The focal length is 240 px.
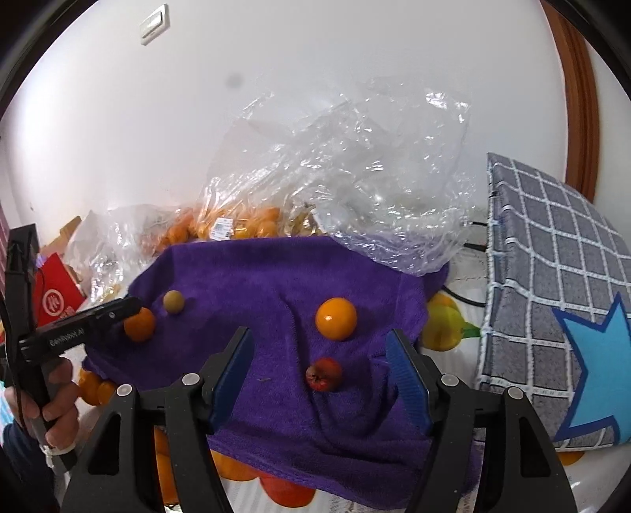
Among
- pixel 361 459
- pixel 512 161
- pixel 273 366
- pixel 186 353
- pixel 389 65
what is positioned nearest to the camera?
pixel 361 459

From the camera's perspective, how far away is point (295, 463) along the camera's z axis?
90 millimetres

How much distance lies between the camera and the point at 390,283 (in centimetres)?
20.1

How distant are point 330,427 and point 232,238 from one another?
28.6 cm

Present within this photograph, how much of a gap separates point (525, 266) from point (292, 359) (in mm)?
210

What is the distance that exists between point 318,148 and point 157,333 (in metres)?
0.304

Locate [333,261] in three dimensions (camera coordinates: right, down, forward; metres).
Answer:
(0.013, -0.007, 0.246)

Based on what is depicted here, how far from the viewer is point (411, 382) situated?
0.077 m

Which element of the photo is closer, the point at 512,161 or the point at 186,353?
the point at 186,353

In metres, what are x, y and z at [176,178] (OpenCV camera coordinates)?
(-0.323, -0.201, 0.448)

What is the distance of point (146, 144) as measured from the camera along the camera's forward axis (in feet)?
1.319

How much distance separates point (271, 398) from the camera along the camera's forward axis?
5.97 inches

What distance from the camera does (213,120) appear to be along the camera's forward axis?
0.360m

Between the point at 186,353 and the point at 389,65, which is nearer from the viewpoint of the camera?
the point at 186,353

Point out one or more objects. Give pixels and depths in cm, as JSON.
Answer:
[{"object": "small fruit", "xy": [324, 374], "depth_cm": 14.3}, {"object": "towel", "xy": [276, 284], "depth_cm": 25.3}]

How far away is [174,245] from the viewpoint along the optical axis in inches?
12.43

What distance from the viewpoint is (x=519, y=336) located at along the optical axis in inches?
5.11

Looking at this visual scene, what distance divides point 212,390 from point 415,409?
0.069 metres
